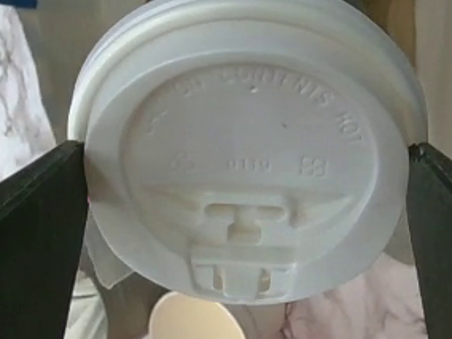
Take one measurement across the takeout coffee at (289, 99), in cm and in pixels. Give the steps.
Real span ~ 7.8 cm
Edges: (71, 138), (414, 77)
Span in pixels = sqrt((414 - 71)**2 + (138 - 77)**2) = 348 px
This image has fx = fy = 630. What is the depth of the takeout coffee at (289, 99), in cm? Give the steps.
Distance = focal length * real span / span in pixels = 630 * 7.8 / 348 = 14.1 cm
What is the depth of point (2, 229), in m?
0.097
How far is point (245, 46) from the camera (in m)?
0.124
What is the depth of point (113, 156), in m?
0.137
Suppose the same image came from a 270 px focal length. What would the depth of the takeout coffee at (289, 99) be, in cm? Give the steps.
Distance = focal length * real span / span in pixels = 270 * 7.8 / 348 = 6.1 cm
